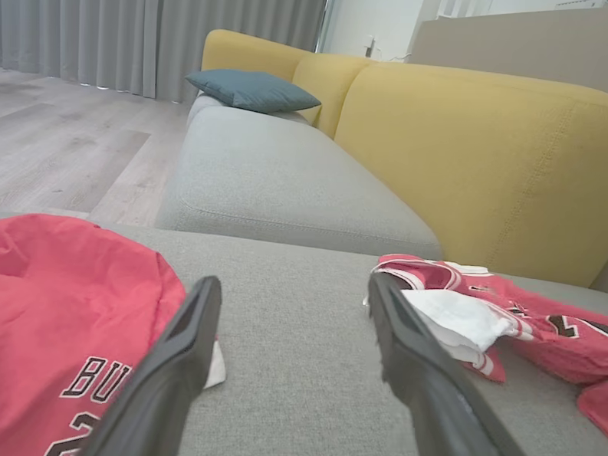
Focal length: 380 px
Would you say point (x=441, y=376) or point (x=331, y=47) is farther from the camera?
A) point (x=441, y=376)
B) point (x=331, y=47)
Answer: B
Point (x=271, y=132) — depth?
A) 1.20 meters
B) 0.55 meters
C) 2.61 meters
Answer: A
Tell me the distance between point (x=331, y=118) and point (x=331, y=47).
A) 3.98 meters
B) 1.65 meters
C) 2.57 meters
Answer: B
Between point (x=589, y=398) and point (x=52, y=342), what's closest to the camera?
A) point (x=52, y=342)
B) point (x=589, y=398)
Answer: A
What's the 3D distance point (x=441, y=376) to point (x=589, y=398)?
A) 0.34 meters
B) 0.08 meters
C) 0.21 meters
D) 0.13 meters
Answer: A
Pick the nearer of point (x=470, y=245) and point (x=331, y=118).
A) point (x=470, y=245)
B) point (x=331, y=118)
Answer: A
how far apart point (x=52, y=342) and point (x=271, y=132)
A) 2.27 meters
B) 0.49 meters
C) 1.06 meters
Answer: C
